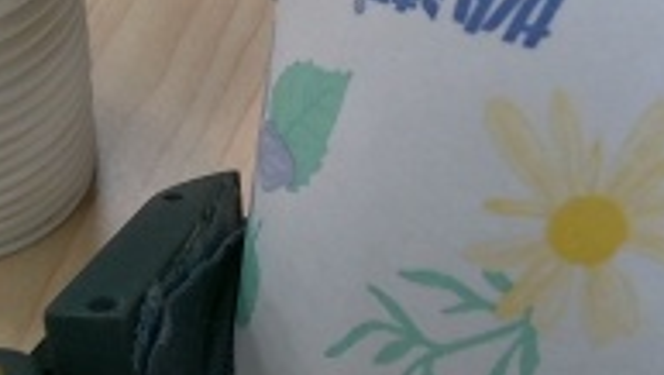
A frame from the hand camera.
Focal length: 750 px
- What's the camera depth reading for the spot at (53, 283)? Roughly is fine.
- 20 centimetres.
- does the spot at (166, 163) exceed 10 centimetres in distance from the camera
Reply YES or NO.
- YES.
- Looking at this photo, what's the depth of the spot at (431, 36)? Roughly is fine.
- 6 centimetres.
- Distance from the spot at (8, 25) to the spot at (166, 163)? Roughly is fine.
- 8 centimetres.
